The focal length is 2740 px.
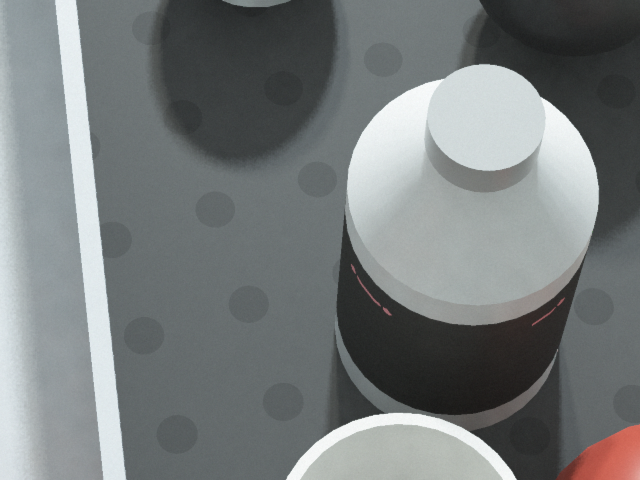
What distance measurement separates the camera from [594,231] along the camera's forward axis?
834 mm

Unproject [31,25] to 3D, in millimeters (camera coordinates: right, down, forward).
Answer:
(-90, -67, 854)

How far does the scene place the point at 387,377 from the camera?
0.783 m

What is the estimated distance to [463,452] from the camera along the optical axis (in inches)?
27.69

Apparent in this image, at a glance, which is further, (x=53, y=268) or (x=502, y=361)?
(x=53, y=268)

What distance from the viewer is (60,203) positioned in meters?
0.830

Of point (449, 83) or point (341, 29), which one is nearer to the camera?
point (449, 83)

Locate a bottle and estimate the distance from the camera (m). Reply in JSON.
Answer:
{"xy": [462, 247], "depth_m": 0.709}

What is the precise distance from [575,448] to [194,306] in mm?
121

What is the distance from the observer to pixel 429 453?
71.3 cm

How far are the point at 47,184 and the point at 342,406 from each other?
0.114m

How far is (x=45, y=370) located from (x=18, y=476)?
0.034m

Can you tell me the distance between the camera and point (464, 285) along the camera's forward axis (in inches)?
28.13

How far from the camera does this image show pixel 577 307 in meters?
0.824

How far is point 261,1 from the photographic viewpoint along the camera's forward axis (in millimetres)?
836

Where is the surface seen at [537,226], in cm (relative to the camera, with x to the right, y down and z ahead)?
(5.6, -0.4, 71.1)

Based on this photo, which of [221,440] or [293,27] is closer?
[221,440]

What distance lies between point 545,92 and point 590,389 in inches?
3.91
